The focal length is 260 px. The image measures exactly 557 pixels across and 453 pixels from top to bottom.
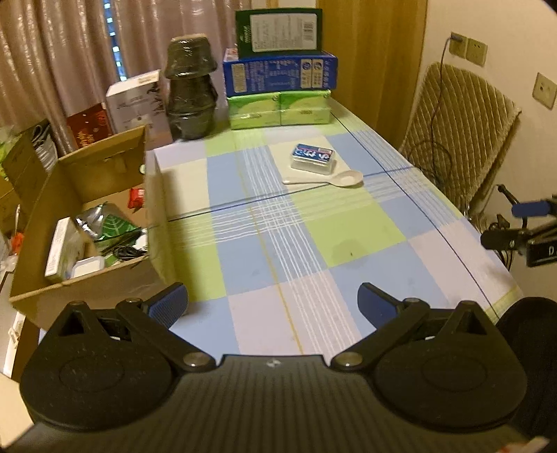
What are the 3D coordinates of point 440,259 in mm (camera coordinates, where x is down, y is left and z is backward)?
(60, -269, -354)

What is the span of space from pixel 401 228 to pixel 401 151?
0.775m

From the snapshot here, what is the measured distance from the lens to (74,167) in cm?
40.8

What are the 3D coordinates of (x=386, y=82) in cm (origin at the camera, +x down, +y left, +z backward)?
(-55.5, -44.9, -85.8)

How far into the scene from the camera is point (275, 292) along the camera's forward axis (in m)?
0.337

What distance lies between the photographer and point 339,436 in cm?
3.6

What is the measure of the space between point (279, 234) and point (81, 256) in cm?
35.3

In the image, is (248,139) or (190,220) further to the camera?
(248,139)

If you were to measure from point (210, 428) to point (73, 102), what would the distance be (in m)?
1.792

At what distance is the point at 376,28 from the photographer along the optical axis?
2.227ft

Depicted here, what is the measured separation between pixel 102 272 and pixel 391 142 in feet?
3.980

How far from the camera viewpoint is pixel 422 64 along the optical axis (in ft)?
2.679

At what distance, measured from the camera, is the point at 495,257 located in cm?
34.2

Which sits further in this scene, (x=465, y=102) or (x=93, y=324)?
(x=465, y=102)

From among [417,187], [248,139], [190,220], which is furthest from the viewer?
[248,139]

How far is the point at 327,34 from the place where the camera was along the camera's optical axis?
0.668 meters

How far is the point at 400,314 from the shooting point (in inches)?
3.17

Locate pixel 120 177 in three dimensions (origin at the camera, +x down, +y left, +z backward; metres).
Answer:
(-0.093, 0.322, -0.475)

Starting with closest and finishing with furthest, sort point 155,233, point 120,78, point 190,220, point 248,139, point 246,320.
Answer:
point 155,233
point 246,320
point 190,220
point 248,139
point 120,78

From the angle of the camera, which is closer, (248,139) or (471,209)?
(248,139)

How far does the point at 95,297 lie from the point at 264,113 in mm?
557

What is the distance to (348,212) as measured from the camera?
1.435 feet

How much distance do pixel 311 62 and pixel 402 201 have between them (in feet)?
1.266
